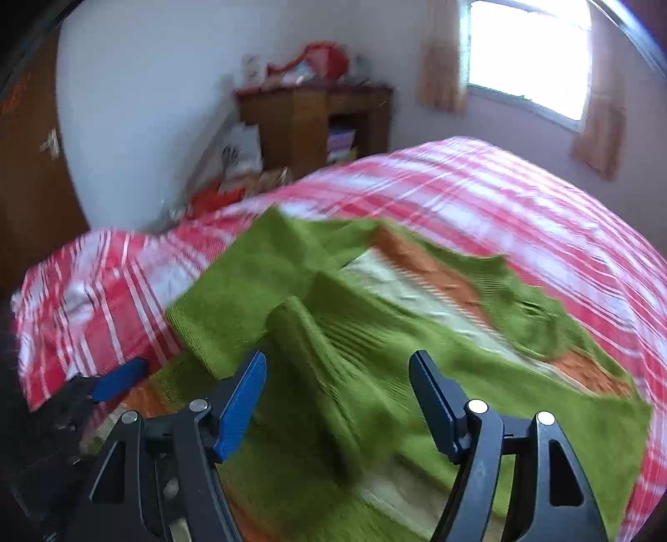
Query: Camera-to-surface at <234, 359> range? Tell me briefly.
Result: It's roughly 0.149 m from the lens.
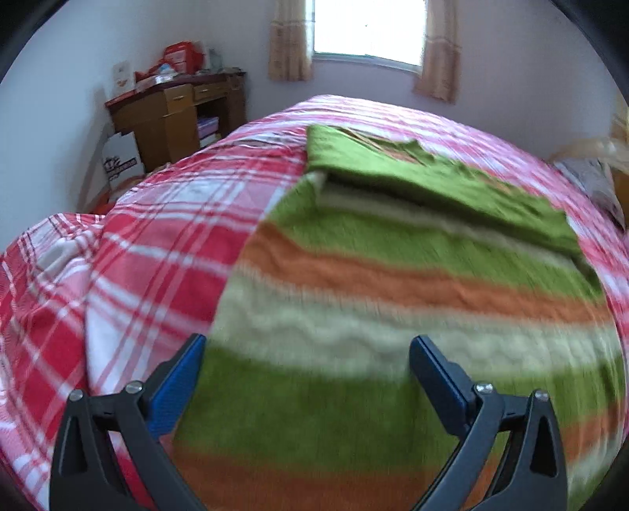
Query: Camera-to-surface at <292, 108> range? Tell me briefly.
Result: It's roughly 0.690 m from the lens.
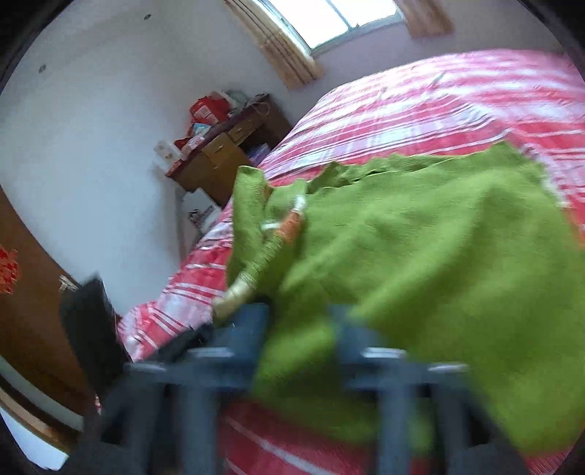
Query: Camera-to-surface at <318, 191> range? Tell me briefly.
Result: It's roughly 0.297 m from the lens.
